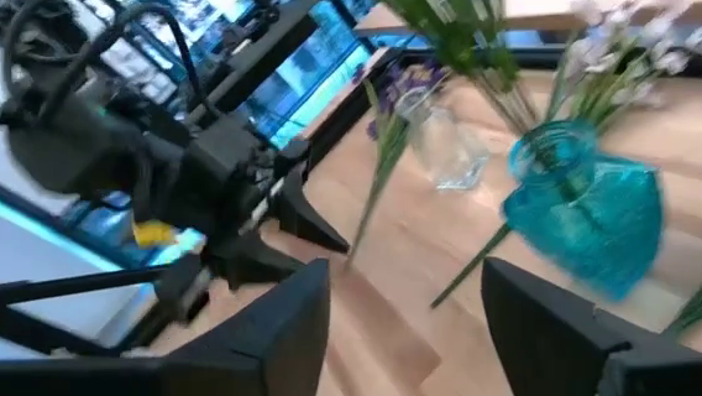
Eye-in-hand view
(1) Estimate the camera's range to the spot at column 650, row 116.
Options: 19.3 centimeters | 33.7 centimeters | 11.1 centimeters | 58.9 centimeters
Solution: 33.7 centimeters
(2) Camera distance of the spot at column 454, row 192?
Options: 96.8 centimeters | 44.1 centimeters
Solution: 44.1 centimeters
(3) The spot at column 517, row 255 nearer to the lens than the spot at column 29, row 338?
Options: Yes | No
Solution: Yes
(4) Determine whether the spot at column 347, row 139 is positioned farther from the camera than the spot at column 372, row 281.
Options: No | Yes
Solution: Yes
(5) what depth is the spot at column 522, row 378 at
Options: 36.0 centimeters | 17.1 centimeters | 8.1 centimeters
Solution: 8.1 centimeters
